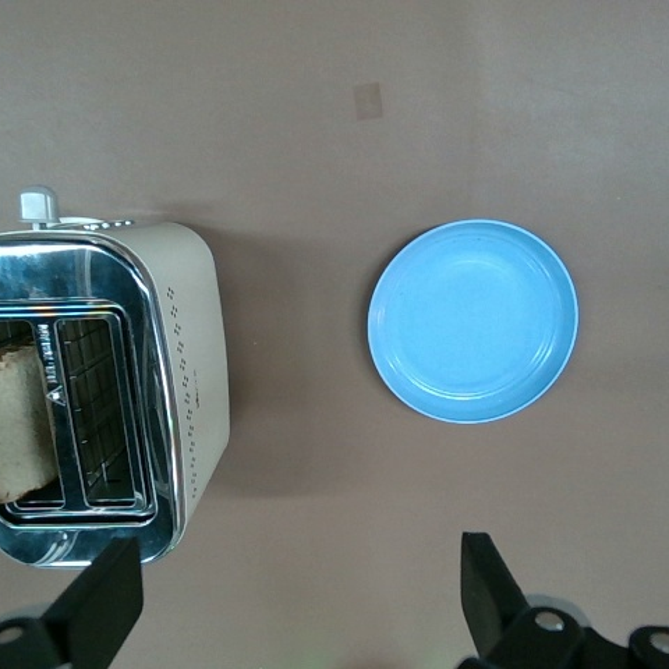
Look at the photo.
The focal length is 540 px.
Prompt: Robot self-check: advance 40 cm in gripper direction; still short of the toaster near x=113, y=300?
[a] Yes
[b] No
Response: [b] No

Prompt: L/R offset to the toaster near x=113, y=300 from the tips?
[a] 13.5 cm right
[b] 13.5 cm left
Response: [b] 13.5 cm left

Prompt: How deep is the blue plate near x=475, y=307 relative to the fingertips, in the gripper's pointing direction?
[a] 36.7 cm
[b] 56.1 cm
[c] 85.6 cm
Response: [a] 36.7 cm

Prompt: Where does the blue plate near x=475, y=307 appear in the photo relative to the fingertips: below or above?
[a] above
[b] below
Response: [a] above

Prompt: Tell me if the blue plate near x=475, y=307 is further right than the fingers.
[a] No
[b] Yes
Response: [b] Yes

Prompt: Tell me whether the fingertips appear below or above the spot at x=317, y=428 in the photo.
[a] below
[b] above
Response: [a] below

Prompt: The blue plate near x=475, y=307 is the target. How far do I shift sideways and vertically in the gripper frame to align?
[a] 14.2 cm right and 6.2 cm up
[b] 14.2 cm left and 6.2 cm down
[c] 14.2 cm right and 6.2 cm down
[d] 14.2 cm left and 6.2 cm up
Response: [a] 14.2 cm right and 6.2 cm up

